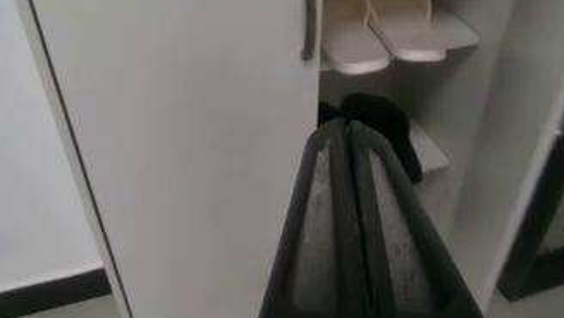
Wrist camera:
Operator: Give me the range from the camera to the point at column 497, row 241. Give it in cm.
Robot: Around 75.7 centimetres.
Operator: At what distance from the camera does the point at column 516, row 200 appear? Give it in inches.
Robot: Approximately 27.4 inches.
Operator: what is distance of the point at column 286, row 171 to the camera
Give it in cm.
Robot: I'd say 62.5 centimetres.
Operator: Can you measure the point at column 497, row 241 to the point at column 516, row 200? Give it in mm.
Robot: About 86 millimetres, straight-line.
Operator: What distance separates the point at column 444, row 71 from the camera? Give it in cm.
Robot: About 78.5 centimetres.
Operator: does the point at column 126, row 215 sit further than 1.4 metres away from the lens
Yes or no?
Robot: No
